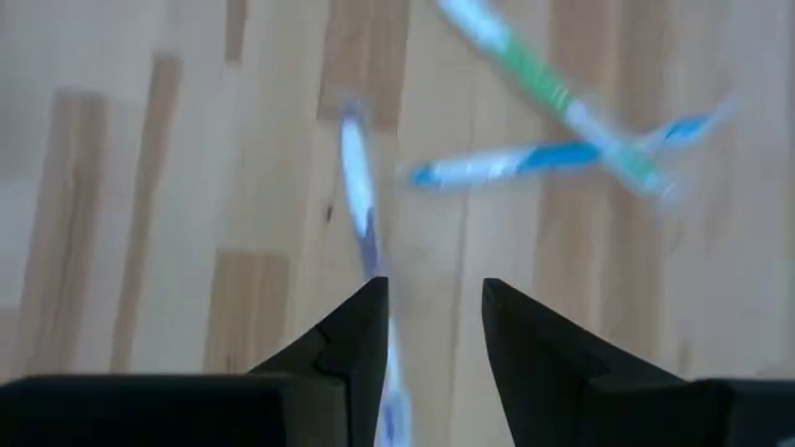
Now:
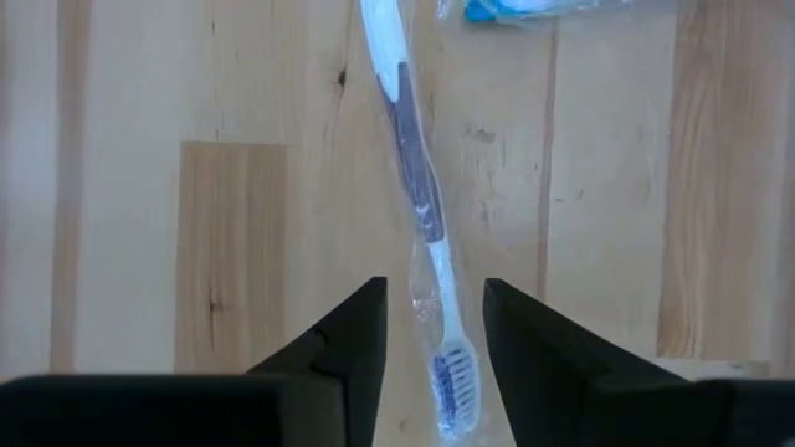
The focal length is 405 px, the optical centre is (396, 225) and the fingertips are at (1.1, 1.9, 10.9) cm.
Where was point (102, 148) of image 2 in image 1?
[159, 250]
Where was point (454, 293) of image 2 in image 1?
[395, 359]
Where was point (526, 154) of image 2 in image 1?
[447, 265]
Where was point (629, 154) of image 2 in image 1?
[512, 266]
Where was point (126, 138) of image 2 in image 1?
[177, 244]
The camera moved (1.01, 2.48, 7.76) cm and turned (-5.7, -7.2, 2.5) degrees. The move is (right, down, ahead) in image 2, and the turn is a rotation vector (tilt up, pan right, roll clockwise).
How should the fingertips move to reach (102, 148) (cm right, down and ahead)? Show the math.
Same point in image 1: (159, 250)
Lens distortion: small
Corrected for the turn = (159, 250) rotated by (5.7, 7.2, -2.5) degrees = (224, 218)
Disparity in x = 224 − 102 = 122 px
Pixels from centre = 224 − 396 = -172 px
Depth = (focal length × move right − pixels from centre × move ahead) ÷ disparity = (405 × 1.01 − (-172) × 7.76) ÷ 122 = (409.05 − (-1334.72)) ÷ 122 = 1743.77 ÷ 122 = 14.3 cm
Right of the camera = (x − centre x) × depth ÷ focal length = (102 − 396) × 14.3 ÷ 405 = -10.4 cm
Down from the camera = (y − centre y) × depth ÷ focal length = (148 − 225) × 14.3 ÷ 405 = -2.7 cm
Offset = (right, down, depth) − fingertips = (-10.4, -2.7, 14.3) − (1.1, 1.9, 10.9) = (-11.5, -4.6, 3.4) cm
Between the fingers? no
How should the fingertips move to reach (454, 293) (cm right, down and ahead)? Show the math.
Same point in image 1: (395, 359)
Lens distortion: small
Corrected for the turn = (395, 359) rotated by (5.7, 7.2, -2.5) degrees = (450, 315)
Disparity in y = 315 − 293 = 22 px
Pixels from centre = 315 − 225 = 90 px
Depth = (focal length × move down − pixels from centre × move ahead) ÷ disparity = (405 × 2.48 − 90 × 7.76) ÷ 22 = (1004.4 − 698.4) ÷ 22 = 306 ÷ 22 = 13.9 cm
Right of the camera = (x − centre x) × depth ÷ focal length = (454 − 396) × 13.9 ÷ 405 = 2.0 cm
Down from the camera = (y − centre y) × depth ÷ focal length = (293 − 225) × 13.9 ÷ 405 = 2.3 cm
Offset = (right, down, depth) − fingertips = (2.0, 2.3, 13.9) − (1.1, 1.9, 10.9) = (0.9, 0.4, 3.0) cm
Between the fingers? no
